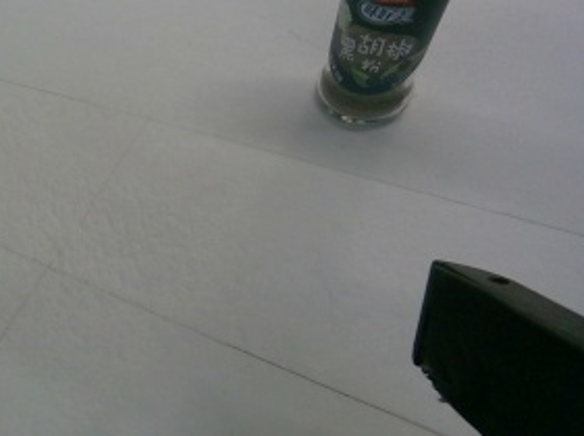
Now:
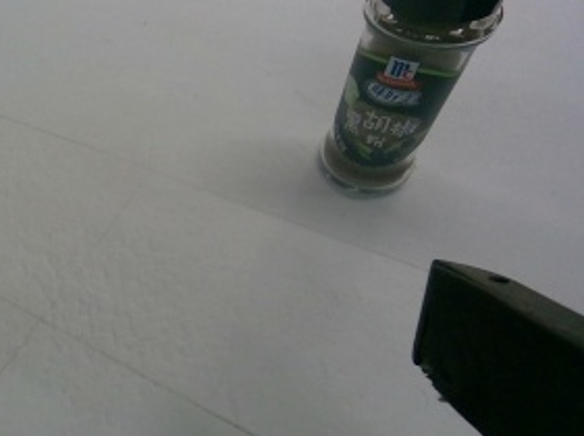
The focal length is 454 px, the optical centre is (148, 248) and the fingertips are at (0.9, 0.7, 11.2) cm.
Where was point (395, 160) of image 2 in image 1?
[393, 86]
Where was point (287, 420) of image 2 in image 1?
[296, 343]
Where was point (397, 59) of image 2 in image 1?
out of view
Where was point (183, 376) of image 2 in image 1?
[191, 310]
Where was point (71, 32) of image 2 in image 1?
out of view
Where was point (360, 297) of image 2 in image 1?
[363, 224]
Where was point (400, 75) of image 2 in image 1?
out of view
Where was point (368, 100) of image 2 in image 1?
[362, 23]
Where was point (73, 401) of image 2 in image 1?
[85, 340]
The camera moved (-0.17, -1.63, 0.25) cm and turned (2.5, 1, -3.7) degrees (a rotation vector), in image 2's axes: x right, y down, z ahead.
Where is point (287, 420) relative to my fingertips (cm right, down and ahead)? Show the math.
Match in image 1: (296, 343)
Lens distortion: small
With the camera's turn undone = (296, 343) rotated by (-2.5, -1, 3.7) degrees = (282, 372)
Parallax in y = 372 - 420 = -48 px
Pixels from centre = 372 - 248 = 124 px
Depth = (focal length * move down - pixels from centre * move ahead) / parallax = (454 * (-1.63) - 124 * 0.25) / (-48) = (-740.02 - 31) / (-48) = -771.02 / (-48) = 16.1 cm
Right of the camera = (x - centre x) * depth / focal length = (287 - 148) * 16.1 / 454 = 4.9 cm
Down from the camera = (y - centre y) * depth / focal length = (420 - 248) * 16.1 / 454 = 6.1 cm
From the fingertips = (right, down, depth) - fingertips = (4.9, 6.1, 16.1) - (0.9, 0.7, 11.2) = (4.0, 5.4, 4.9) cm
Between the fingers? no
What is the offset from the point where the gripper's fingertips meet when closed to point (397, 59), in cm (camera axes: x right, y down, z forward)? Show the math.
Match in image 1: out of view, so can't triangulate
Depth by eye ~ 15.5 cm
Right of the camera ~ 8.6 cm
Down from the camera ~ -6.6 cm
From the fingertips = (right, down, depth) - fingertips = (8.6, -6.6, 15.5) - (0.9, 0.7, 11.2) = (7.7, -7.3, 4.3) cm
Between the fingers? no
